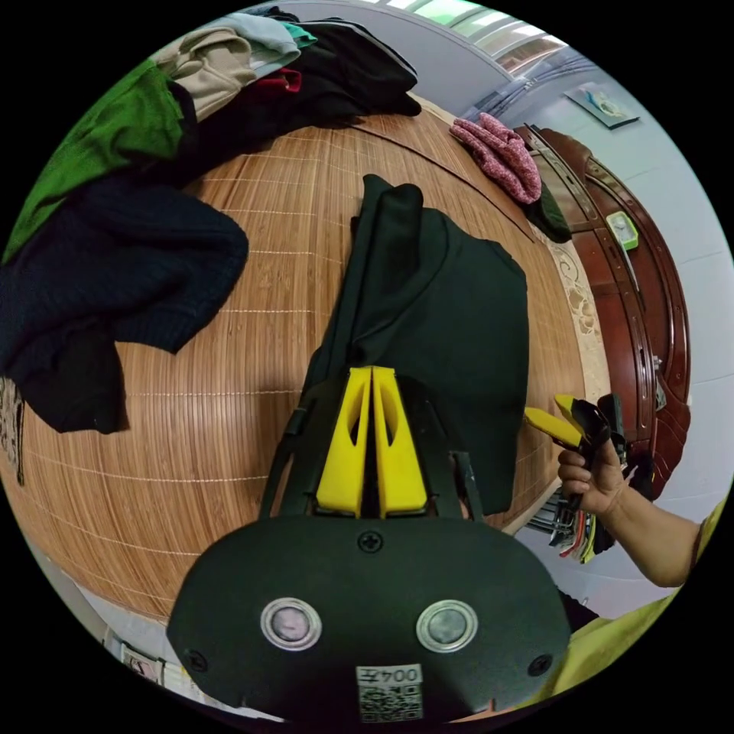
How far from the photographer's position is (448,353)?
24.7 cm

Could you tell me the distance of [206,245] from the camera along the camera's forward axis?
0.134m

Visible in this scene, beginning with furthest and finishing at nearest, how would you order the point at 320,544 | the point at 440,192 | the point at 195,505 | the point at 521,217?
the point at 521,217 → the point at 440,192 → the point at 195,505 → the point at 320,544

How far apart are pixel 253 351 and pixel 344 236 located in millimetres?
157

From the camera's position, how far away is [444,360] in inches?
9.58

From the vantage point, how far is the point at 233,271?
0.151 m

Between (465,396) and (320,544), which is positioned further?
(465,396)

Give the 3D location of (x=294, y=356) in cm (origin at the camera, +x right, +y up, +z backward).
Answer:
(-6.2, 1.5, -17.5)

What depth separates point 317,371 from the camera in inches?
6.91

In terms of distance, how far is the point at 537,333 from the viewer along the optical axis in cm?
38.9

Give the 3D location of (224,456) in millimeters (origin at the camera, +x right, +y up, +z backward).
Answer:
(-114, -65, -140)

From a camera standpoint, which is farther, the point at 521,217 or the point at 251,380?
the point at 521,217

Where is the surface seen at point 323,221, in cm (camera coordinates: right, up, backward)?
(-5.1, 16.8, -20.1)

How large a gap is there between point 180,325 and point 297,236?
0.454 ft

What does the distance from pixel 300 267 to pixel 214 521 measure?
238 mm

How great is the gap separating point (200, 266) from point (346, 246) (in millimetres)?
148

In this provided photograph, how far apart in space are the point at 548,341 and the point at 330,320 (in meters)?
0.529

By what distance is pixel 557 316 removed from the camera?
493 mm

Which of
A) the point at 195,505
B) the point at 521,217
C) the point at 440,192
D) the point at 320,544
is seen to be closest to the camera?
the point at 320,544

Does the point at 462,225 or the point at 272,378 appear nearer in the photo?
the point at 272,378

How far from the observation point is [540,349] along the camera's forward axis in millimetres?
390

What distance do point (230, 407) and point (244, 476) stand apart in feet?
0.186

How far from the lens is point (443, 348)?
0.802ft
